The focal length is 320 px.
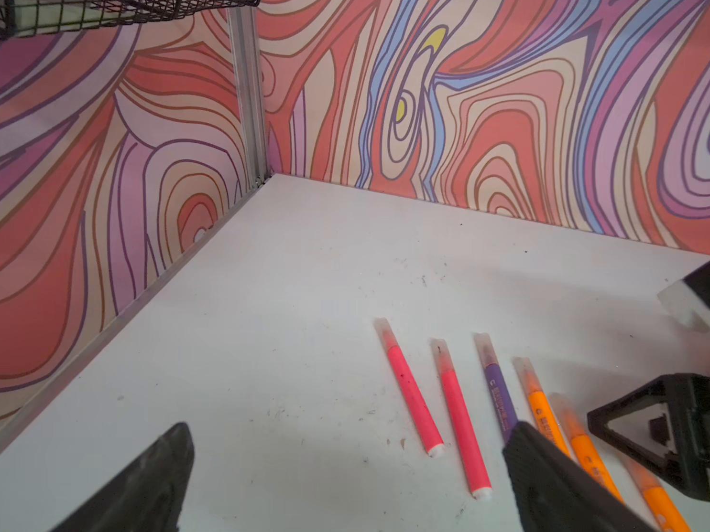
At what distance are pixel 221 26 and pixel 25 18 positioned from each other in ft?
1.329

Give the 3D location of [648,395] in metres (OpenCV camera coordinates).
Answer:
(0.205, 0.085, 0.229)

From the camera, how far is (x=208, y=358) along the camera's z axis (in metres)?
0.318

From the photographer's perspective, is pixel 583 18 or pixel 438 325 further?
pixel 583 18

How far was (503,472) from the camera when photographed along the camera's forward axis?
26.3 cm

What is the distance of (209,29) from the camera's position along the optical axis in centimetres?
46.4

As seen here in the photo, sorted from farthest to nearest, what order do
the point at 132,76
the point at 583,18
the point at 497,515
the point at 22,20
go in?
1. the point at 583,18
2. the point at 132,76
3. the point at 497,515
4. the point at 22,20

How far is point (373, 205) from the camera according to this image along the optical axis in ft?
1.842

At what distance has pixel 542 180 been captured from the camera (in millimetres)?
558

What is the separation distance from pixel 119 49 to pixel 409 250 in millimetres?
412

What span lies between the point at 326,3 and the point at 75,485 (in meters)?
0.612

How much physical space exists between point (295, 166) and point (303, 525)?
0.562 m

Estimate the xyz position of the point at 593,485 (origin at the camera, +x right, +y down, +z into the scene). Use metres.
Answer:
(0.052, 0.045, 0.072)

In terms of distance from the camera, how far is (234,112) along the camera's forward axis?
558mm

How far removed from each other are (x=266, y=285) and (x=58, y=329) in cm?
21.7

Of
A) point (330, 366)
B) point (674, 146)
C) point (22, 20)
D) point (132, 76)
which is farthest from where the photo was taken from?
point (674, 146)

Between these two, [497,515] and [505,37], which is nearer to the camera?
[497,515]

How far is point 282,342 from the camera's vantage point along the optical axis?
0.339 metres

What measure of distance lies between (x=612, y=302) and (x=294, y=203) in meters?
0.476

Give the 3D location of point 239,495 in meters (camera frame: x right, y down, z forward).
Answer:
(-0.086, 0.159, 0.238)

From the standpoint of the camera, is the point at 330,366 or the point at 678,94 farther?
the point at 678,94

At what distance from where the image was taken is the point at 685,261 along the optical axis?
501 millimetres

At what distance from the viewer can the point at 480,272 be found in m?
0.446
